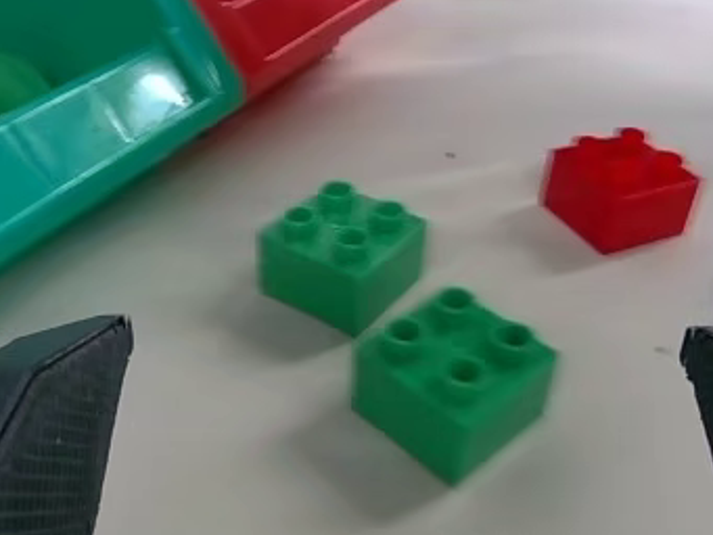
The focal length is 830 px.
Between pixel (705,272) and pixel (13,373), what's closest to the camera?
pixel (13,373)
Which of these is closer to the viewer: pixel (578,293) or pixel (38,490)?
pixel (38,490)
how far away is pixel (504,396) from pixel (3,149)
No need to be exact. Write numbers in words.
thirteen centimetres
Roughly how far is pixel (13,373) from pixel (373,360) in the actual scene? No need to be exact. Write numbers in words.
eleven centimetres
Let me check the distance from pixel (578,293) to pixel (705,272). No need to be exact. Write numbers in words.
four centimetres
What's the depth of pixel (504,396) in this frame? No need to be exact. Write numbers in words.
seventeen centimetres
